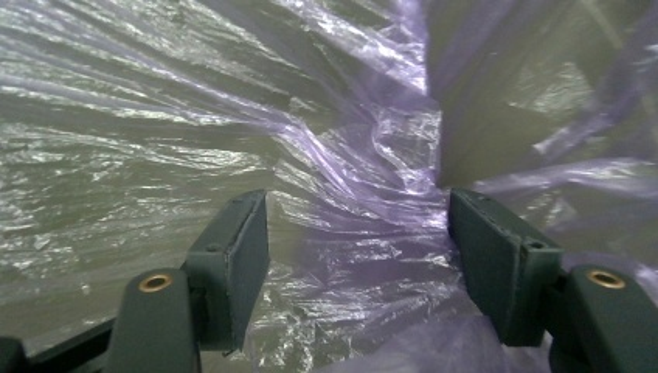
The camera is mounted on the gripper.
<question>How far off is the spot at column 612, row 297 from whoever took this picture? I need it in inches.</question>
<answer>Roughly 2 inches.</answer>
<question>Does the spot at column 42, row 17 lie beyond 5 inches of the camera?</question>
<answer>Yes.</answer>
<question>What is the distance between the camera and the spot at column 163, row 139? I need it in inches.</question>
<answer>Roughly 7 inches.</answer>
